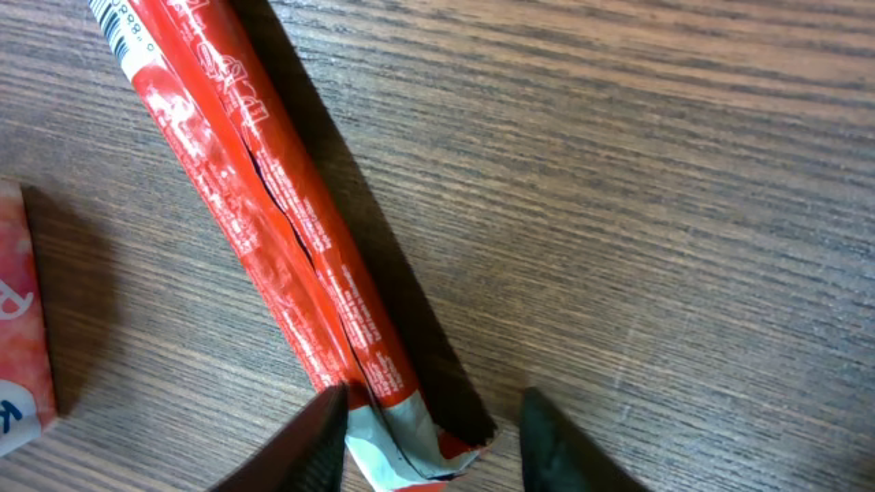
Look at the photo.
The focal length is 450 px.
Which vertical edge of the frame is not the closest one to the red packet at pixel [29, 414], right or left? right
Would a robot be mistaken if it reported that the adjacent orange pouch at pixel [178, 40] appears left of the red packet at pixel [29, 414] in the camera image? yes
If the adjacent orange pouch were knocked straight sideways toward the farther of the photo's left and right edges, which edge would it head for, left or right? right
